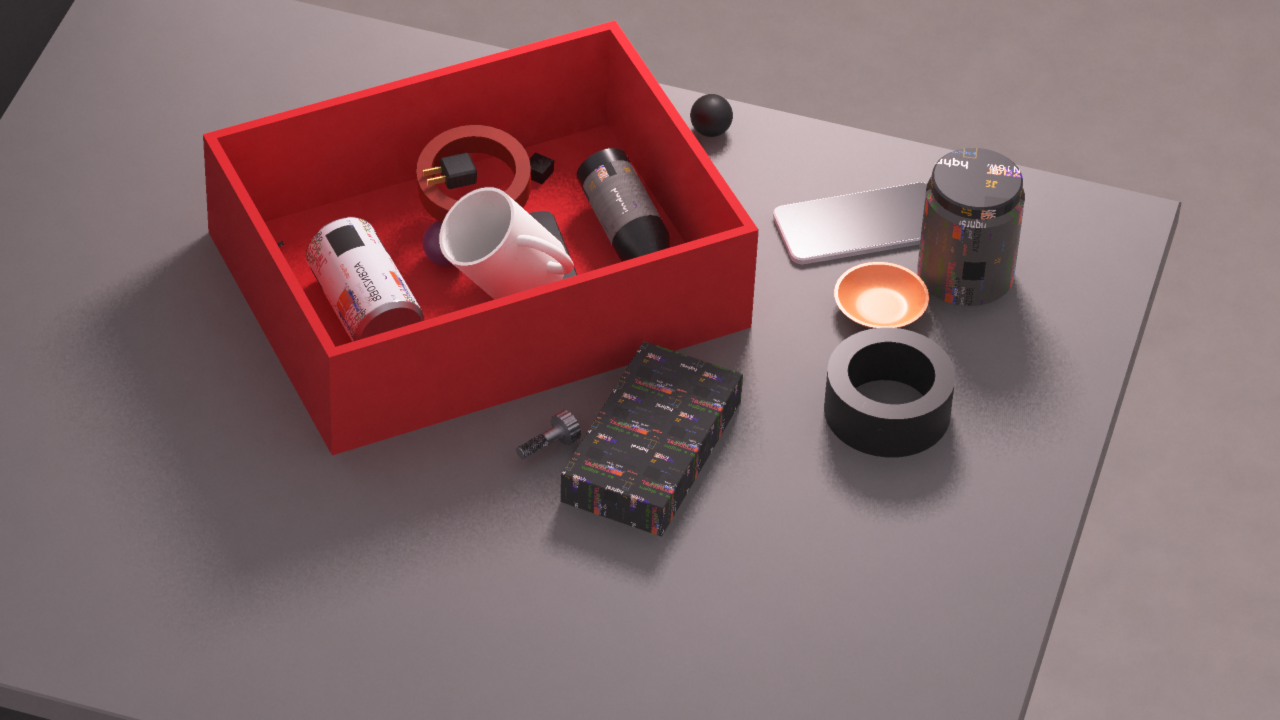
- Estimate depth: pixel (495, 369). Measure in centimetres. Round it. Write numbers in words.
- Three hundred fifty-four centimetres.
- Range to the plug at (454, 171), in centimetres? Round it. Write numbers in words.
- Three hundred sixty-five centimetres.
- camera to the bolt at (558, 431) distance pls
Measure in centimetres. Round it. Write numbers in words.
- Three hundred fifty-three centimetres.
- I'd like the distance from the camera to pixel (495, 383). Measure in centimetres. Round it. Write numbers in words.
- Three hundred fifty-five centimetres.
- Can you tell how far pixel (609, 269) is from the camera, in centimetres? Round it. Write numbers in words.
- Three hundred fifty-three centimetres.
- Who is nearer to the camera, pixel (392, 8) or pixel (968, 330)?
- Pixel (968, 330).
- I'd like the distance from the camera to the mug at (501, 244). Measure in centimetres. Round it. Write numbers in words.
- Three hundred fifty-six centimetres.
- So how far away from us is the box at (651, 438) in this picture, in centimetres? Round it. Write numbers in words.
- Three hundred fifty centimetres.
